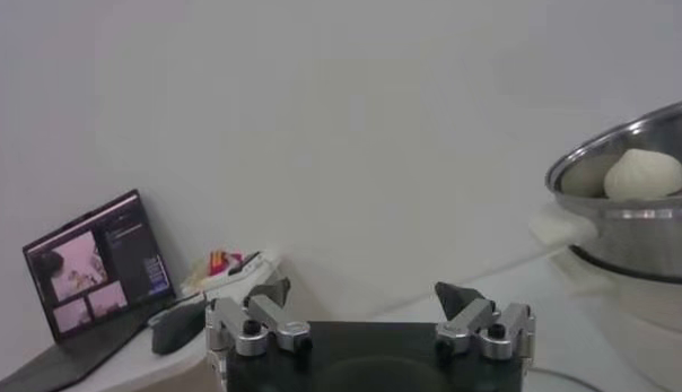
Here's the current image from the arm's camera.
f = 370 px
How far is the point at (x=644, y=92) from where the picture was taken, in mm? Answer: 597
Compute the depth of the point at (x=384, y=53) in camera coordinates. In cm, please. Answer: 66.2
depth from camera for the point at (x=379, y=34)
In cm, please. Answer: 65.6
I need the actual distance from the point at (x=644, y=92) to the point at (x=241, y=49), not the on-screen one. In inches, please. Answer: 27.9
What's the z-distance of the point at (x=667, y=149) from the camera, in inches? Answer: 17.0
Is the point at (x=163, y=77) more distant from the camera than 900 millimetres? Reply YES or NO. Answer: NO
